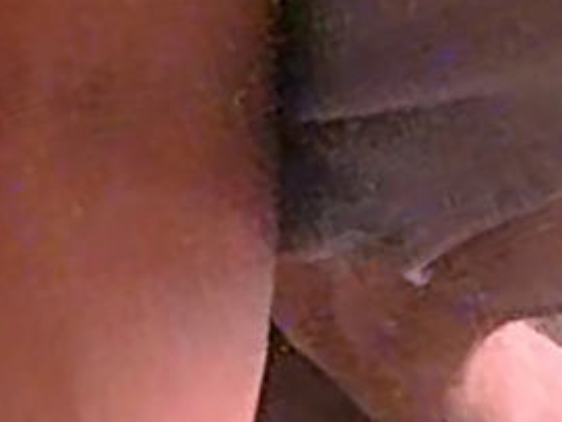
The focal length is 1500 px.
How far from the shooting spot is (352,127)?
0.29 metres

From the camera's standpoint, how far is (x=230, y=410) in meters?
0.32

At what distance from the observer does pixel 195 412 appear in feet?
1.01

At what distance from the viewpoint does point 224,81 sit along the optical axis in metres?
0.30
